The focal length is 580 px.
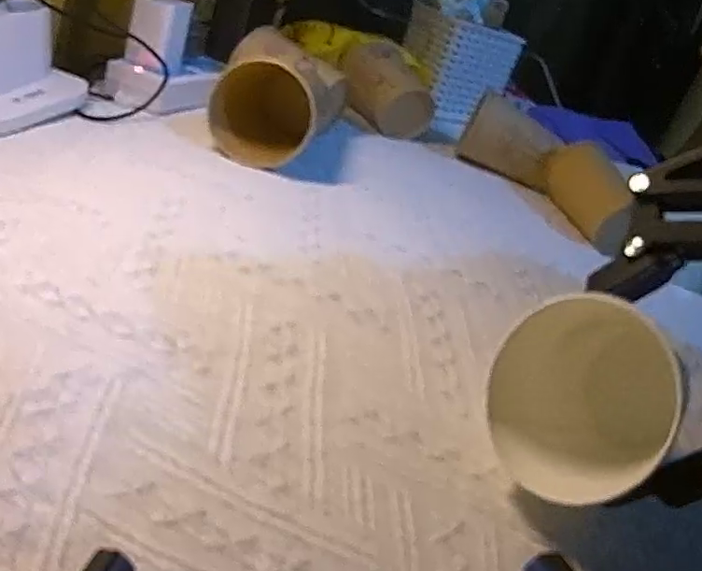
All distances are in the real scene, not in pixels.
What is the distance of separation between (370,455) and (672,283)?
37.6 cm

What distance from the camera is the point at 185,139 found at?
14.58 inches

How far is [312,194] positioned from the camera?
0.352 metres

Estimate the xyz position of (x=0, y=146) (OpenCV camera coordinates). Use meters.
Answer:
(-0.211, -0.097, 0.300)

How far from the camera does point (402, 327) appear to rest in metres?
0.265

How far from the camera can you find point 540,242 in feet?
1.341

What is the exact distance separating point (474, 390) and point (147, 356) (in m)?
0.138

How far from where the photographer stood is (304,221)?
322 mm

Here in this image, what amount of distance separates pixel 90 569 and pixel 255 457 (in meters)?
0.090

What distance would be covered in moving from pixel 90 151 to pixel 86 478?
23.6 centimetres

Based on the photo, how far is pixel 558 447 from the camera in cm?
19.4

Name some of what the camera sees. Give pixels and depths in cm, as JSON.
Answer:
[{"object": "brown paper cup", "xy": [262, 112], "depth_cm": 38.3}, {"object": "white perforated basket", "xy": [459, 64], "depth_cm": 56.2}]

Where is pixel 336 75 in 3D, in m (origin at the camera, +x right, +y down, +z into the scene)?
(-0.010, -0.165, 0.426)

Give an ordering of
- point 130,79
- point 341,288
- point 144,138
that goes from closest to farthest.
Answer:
point 341,288, point 144,138, point 130,79

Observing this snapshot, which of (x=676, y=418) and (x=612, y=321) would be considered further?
(x=612, y=321)

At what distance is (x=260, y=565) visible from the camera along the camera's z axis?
14.6 cm

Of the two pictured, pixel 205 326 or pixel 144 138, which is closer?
pixel 205 326

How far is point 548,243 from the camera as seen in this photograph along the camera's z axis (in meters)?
0.412
